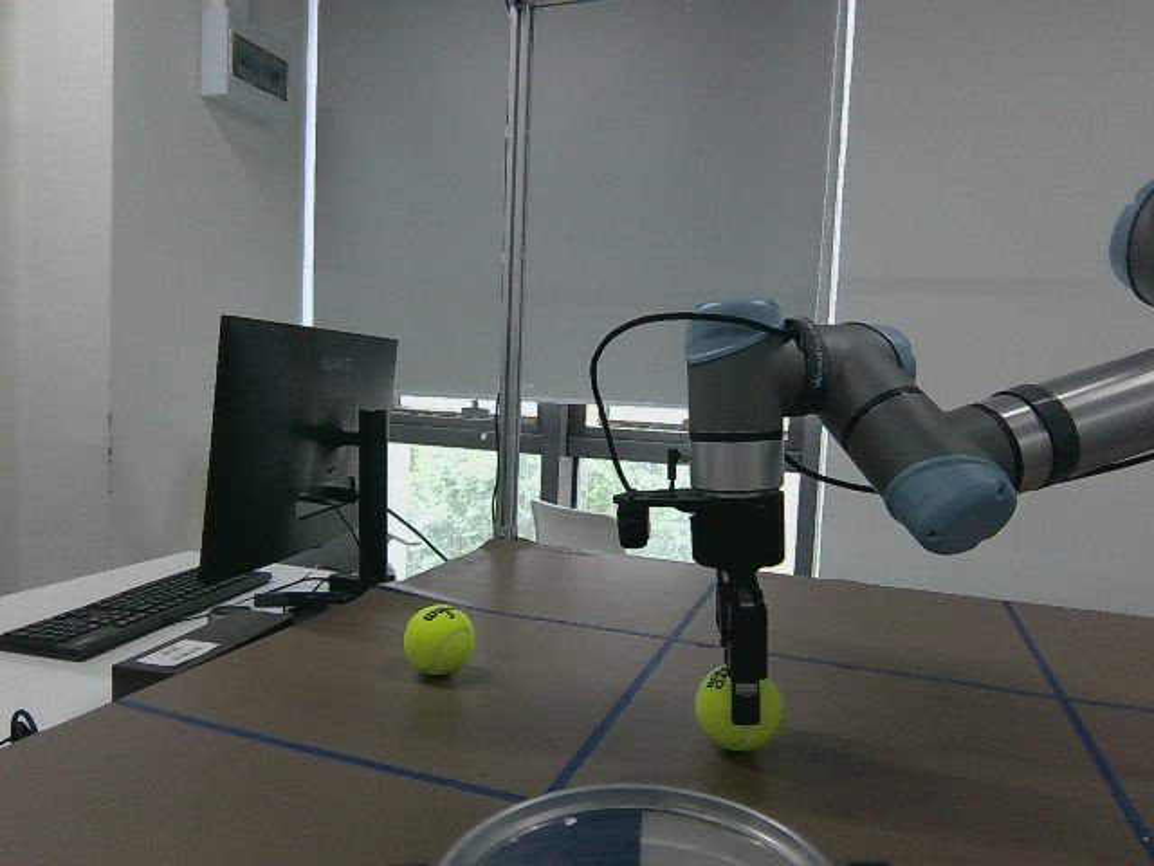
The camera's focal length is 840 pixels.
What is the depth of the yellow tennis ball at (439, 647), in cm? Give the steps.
Physical size ≈ 6.6 cm
Endpoints: (439, 605), (439, 675)
Size in the image = 675 - 605 = 70 px
Depth = focal length × physical size / size in the image = 840 × 6.6 / 70 = 79.2 cm
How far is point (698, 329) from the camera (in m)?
0.643
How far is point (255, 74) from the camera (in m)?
2.387
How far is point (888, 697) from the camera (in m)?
0.812
